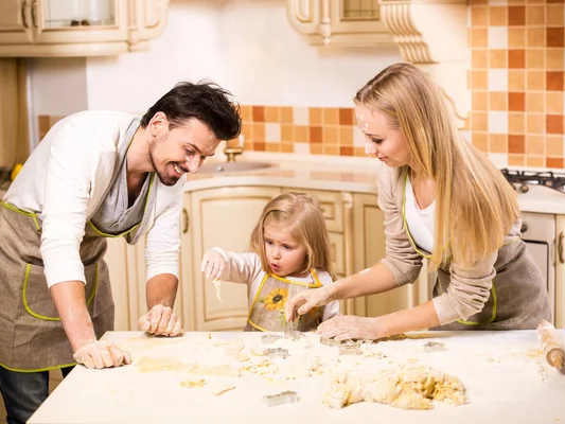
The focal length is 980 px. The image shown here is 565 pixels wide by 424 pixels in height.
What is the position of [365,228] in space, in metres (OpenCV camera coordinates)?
(0.35, 0.07, 4.18)

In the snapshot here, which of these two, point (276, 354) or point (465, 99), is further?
point (465, 99)

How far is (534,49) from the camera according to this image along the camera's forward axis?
414cm

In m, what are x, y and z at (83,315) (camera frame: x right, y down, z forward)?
(-0.45, 0.23, 2.22)

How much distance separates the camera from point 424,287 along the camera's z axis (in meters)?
4.05

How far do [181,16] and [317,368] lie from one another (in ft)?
10.5

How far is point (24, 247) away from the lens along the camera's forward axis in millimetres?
2677

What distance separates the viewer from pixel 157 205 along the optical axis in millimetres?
2610

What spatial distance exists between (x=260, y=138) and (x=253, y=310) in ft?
7.46

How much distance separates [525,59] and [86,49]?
1.88m

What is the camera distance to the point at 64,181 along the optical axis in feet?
7.53

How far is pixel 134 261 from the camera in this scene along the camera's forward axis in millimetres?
4208

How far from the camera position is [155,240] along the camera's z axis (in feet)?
8.65

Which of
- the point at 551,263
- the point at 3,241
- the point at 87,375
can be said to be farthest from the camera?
the point at 551,263

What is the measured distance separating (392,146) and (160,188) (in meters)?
0.66

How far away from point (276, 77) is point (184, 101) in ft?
8.84

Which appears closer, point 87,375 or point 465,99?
point 87,375

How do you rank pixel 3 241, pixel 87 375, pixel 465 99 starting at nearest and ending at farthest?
pixel 87 375 < pixel 3 241 < pixel 465 99

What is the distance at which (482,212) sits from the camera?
2241 mm

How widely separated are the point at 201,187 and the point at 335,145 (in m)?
0.78

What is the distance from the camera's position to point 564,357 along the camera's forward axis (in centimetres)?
210

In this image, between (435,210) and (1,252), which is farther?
(1,252)

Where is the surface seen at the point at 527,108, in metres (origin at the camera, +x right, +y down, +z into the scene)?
(1.05, -0.44, 4.21)
